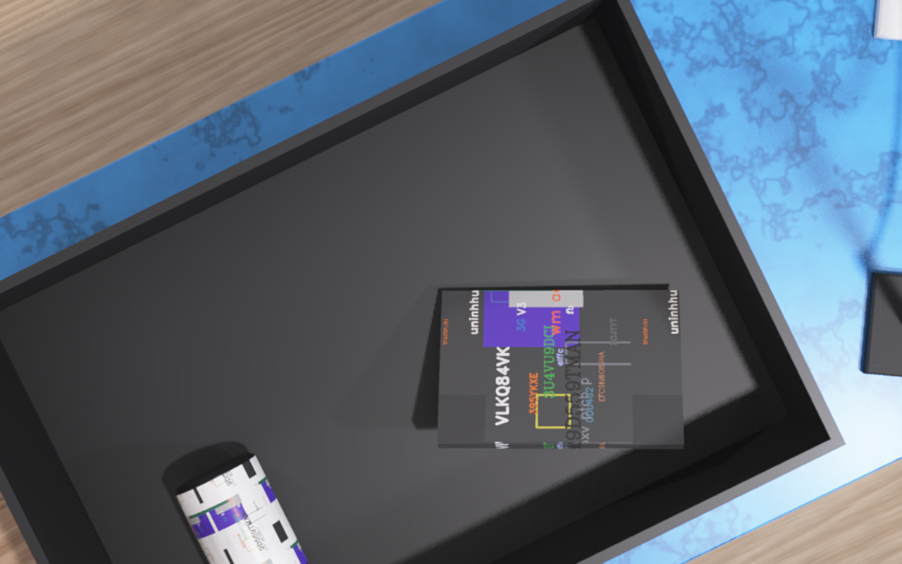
1. Please determine how far apart pixel (137,25) and the book seen at (560,369) are.
approx. 3.2 ft
2. I want to know how far pixel (576,111) is from the camera.
approx. 4.9 ft
3. Less than 2 ft between the lens and the book seen at (560,369)?
nope
4. Which lies at a shorter distance from the camera: pixel (369,488) or pixel (137,25)?
pixel (369,488)
5. Camera distance of pixel (286,103)?
approx. 4.9 ft
6. Between pixel (27,421) and pixel (286,103), what's the distance?
approx. 1.1 ft
7. what is distance of pixel (27,421) to the camera
approx. 4.8 ft
